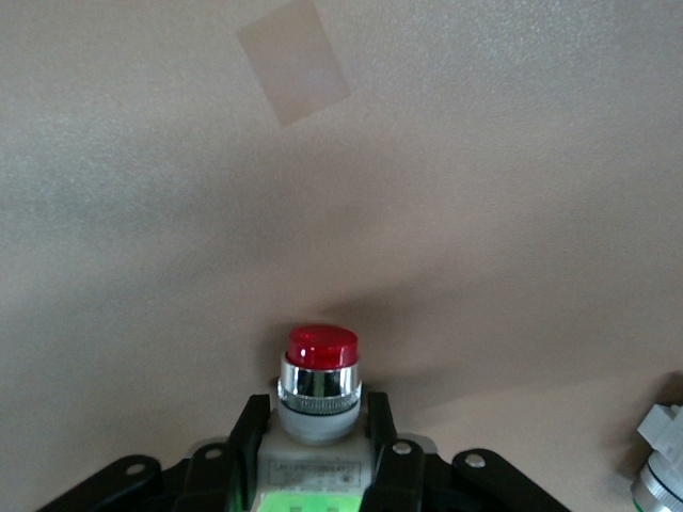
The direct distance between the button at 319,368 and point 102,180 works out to nine centimetres.
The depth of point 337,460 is thirteen centimetres.
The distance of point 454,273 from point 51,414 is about sixteen centimetres.
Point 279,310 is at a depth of fifteen centimetres.
